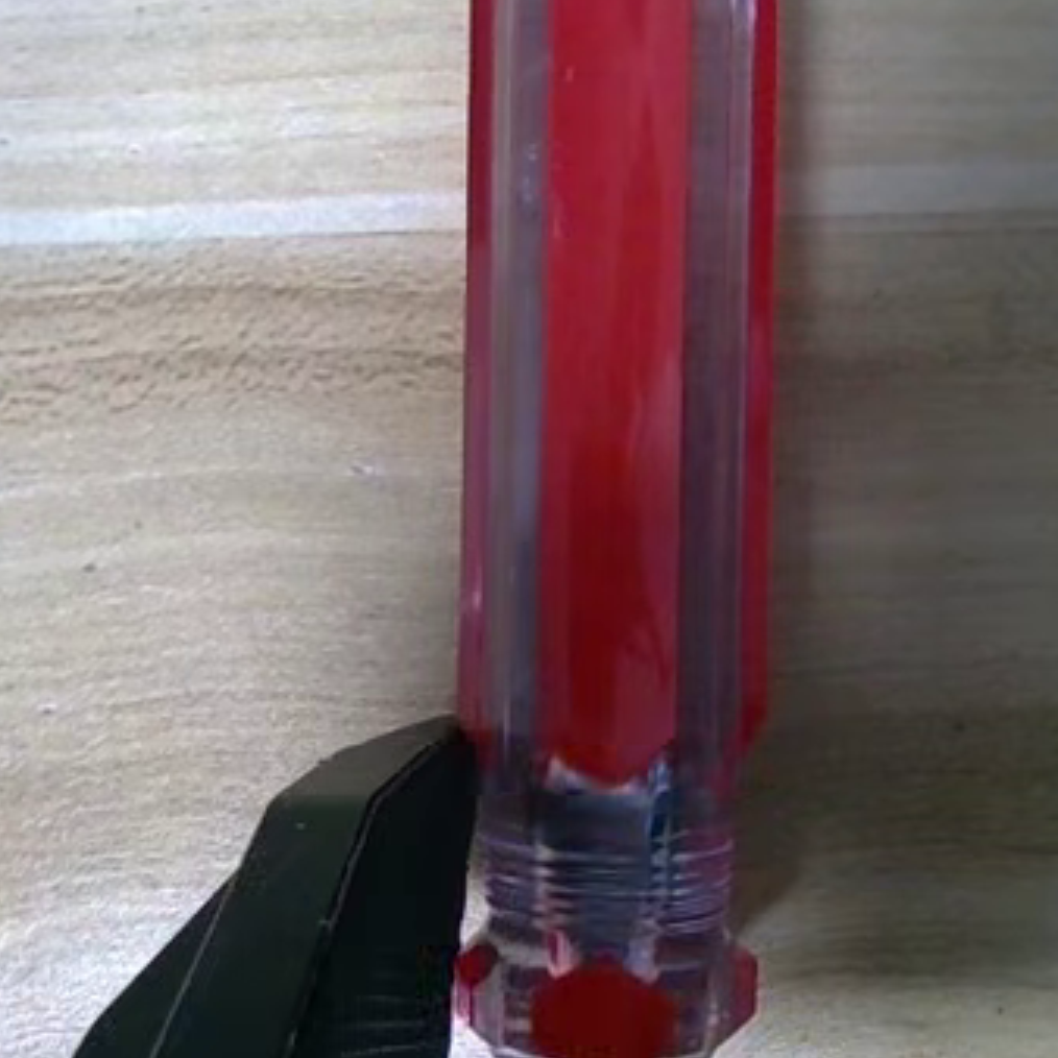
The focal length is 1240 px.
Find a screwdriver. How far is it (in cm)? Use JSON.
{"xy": [621, 189], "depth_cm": 9.2}
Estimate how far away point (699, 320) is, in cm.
9.8
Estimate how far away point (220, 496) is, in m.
0.108
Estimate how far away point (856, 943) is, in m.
0.111
